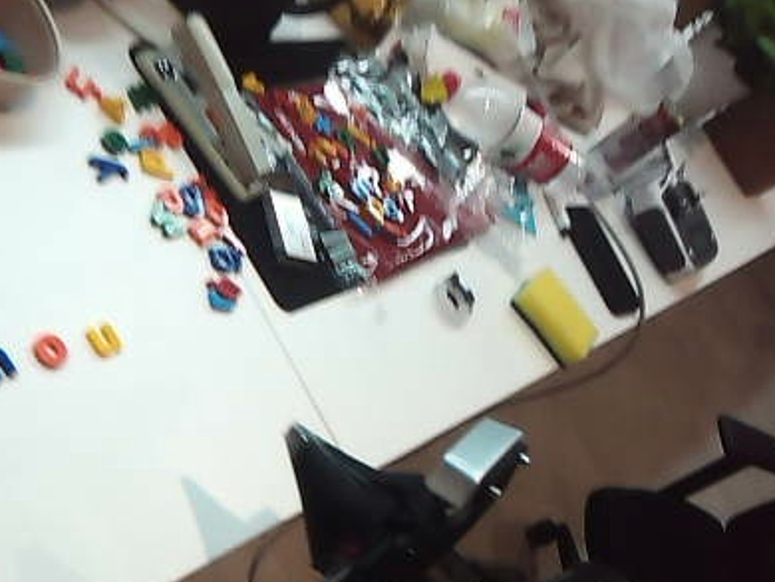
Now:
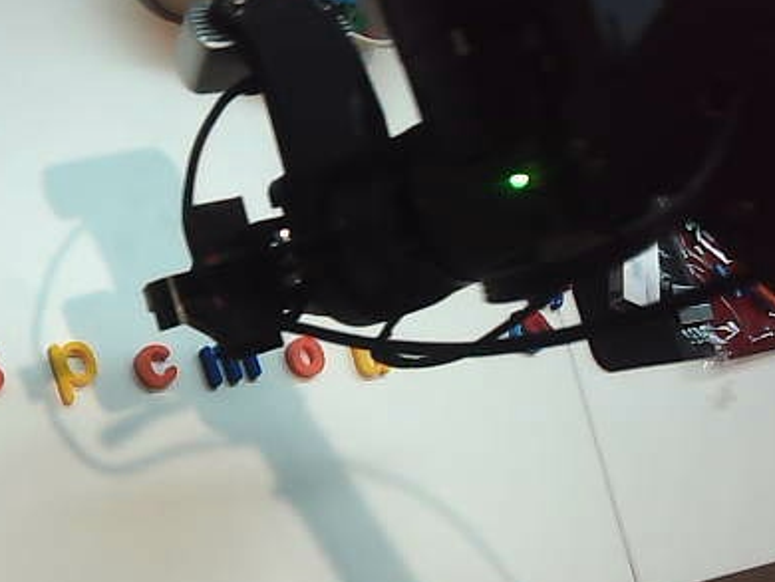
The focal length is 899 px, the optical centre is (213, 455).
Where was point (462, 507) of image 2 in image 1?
[206, 443]
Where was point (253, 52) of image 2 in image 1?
moved
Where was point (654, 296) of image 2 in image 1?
[309, 248]
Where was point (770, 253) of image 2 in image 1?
moved
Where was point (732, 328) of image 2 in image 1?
[372, 260]
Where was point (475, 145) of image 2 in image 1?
moved
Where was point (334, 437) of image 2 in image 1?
[91, 411]
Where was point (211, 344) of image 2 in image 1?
out of view
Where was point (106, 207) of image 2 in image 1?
out of view
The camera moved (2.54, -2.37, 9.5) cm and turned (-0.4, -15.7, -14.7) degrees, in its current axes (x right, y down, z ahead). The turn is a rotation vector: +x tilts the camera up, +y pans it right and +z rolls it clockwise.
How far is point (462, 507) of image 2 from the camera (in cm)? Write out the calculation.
Match in image 1: (206, 443)
Lens distortion: small
Without the rotation = (206, 443) rotated by (0.4, 15.7, 14.7) degrees = (460, 467)
Shift in y = 467 - 507 = -40 px
Pixels from centre = 467 - 455 = 12 px
Depth = (focal length * move down - pixels from centre * move ahead) / shift = (899 * (-2.37) - 12 * 9.5) / (-40) = (-2130.63 - 114) / (-40) = -2244.63 / (-40) = 56.1 cm
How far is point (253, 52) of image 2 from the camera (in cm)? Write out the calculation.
Match in image 1: it moved, so can't triangulate
Estimated depth ≈ 32.8 cm
